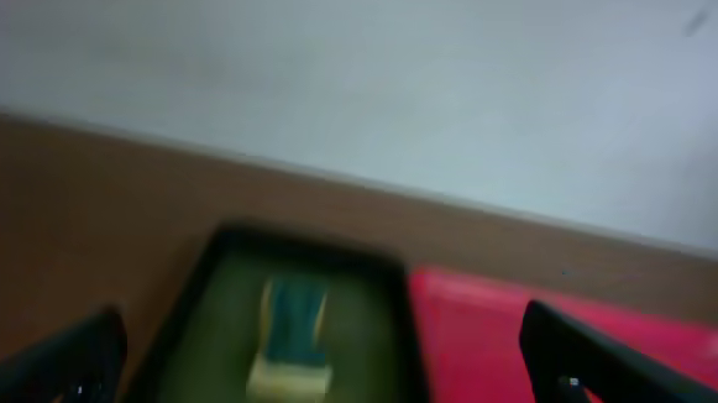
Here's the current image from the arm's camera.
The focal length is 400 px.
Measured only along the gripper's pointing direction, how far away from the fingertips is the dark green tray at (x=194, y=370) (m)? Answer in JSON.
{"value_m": 0.125}

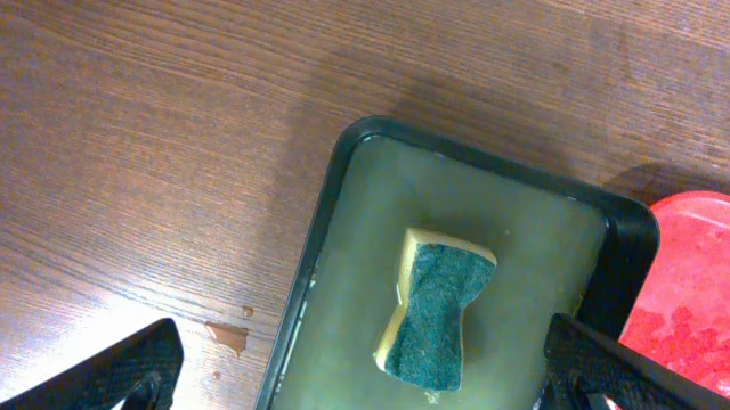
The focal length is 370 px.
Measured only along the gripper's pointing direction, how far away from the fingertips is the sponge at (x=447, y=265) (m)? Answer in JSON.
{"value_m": 0.109}

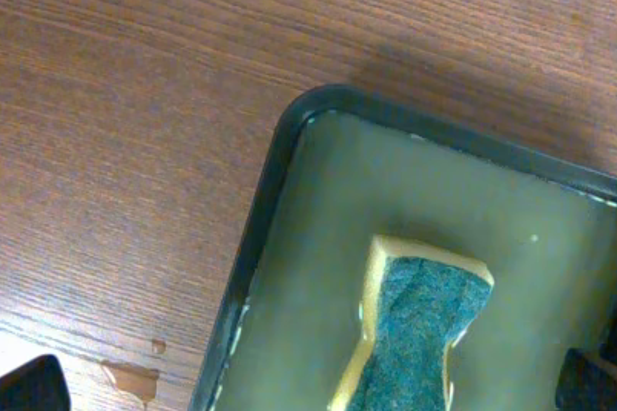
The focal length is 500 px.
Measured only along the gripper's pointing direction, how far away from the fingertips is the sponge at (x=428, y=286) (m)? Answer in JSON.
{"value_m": 0.109}

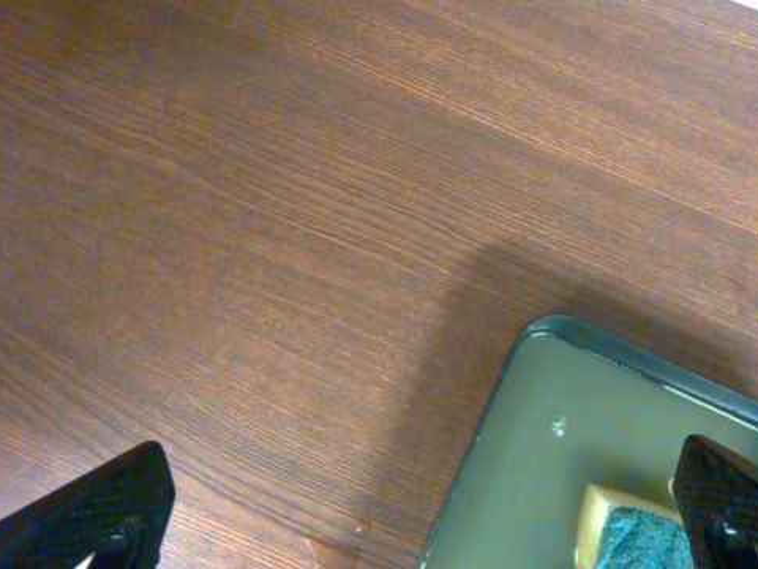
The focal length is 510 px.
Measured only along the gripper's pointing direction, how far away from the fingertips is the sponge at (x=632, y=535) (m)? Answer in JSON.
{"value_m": 0.106}

